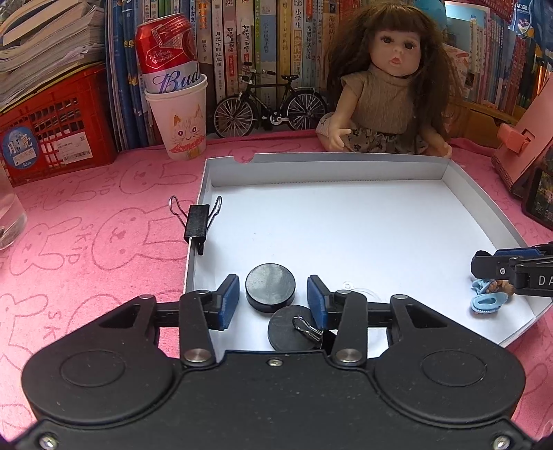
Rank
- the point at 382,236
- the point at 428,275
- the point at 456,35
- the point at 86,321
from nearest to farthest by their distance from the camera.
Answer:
the point at 86,321, the point at 428,275, the point at 382,236, the point at 456,35

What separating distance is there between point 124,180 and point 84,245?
0.109 metres

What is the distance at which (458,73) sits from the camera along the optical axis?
328 mm

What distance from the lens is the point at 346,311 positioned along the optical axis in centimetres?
8.5

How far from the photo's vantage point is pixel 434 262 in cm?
19.3

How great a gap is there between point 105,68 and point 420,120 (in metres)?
0.434

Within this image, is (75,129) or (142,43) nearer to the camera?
(142,43)

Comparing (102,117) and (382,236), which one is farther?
(102,117)

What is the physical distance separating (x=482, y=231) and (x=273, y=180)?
0.808 feet

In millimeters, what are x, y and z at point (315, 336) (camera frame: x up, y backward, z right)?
(-67, -135, 23)

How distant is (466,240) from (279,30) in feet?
1.205

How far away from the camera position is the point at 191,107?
0.263 metres

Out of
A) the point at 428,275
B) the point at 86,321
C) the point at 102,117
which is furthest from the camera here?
the point at 102,117

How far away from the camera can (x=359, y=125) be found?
317 mm

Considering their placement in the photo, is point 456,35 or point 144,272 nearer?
point 144,272

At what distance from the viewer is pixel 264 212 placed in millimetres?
234

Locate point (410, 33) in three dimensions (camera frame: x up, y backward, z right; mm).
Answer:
(213, -209, 156)

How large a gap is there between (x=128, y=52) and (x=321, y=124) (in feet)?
0.920

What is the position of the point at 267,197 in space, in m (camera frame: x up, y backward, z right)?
(0.021, -0.251, -0.007)

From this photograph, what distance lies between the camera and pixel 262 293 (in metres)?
0.159

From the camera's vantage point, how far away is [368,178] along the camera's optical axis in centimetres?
27.6

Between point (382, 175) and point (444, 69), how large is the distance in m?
0.169

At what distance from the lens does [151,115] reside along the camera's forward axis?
310 millimetres
